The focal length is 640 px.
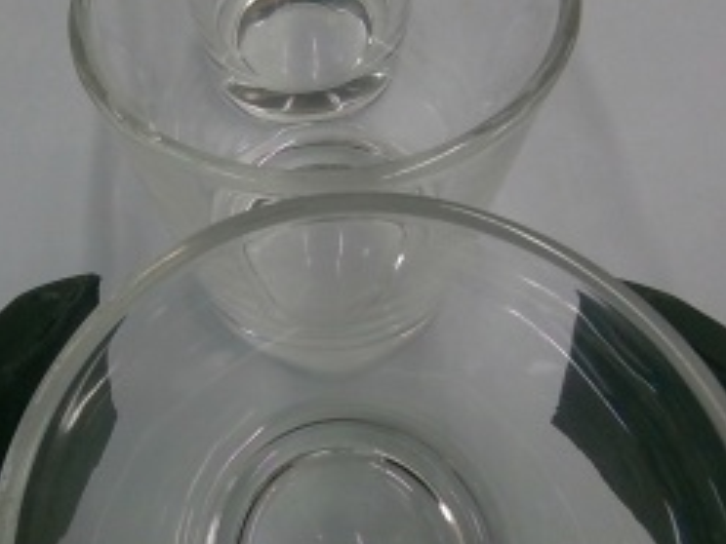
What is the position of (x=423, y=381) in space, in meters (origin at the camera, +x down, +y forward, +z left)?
(0.025, 0.151, -0.013)

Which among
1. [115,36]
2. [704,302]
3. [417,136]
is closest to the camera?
[115,36]

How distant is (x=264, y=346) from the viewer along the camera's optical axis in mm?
144

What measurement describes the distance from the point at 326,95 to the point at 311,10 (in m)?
0.03

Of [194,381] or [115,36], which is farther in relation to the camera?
[194,381]

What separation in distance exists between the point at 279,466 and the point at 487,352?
0.05 m

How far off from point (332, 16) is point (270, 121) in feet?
0.13

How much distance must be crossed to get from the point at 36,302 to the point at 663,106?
18.0 cm

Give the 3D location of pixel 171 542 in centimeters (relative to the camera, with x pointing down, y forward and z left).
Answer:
(5.2, 11.9, 3.7)

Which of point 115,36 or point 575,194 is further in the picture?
point 575,194

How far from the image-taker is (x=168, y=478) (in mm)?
127

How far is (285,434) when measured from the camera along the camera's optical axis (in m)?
0.14

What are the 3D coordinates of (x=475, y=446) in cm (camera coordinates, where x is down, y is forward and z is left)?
(3.7, 14.0, -2.4)

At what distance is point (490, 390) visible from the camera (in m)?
0.14

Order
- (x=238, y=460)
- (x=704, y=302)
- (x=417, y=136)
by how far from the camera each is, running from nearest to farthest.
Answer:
(x=238, y=460)
(x=704, y=302)
(x=417, y=136)

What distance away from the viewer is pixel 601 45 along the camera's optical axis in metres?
0.20

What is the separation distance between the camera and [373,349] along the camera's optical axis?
0.15m

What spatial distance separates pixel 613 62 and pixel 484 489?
136 millimetres

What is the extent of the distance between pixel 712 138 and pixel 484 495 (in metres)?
0.12

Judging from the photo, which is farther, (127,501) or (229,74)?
(229,74)

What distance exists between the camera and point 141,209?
0.17m

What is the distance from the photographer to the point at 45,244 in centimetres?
16.8

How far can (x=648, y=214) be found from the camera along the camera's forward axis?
6.99 inches
